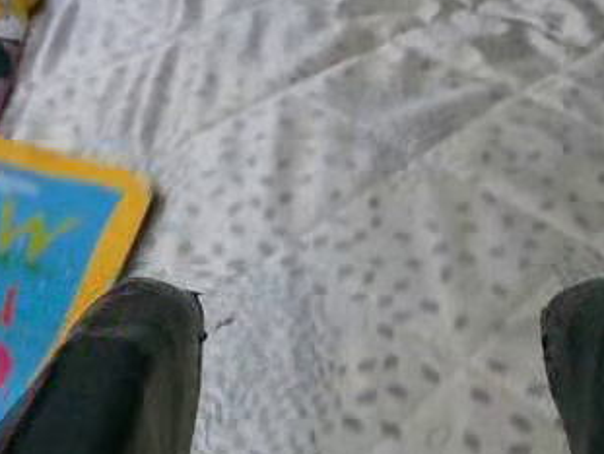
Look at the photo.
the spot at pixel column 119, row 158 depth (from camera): 16.1 inches
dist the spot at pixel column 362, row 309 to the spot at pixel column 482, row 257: 2.6 inches
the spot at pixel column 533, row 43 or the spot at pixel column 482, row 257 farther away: the spot at pixel column 533, row 43
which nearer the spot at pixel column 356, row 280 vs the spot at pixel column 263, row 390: the spot at pixel column 263, row 390
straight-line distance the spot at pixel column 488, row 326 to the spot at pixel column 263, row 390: 3.8 inches
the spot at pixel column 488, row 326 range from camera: 12.7 inches
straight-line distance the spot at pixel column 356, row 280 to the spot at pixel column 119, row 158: 5.8 inches
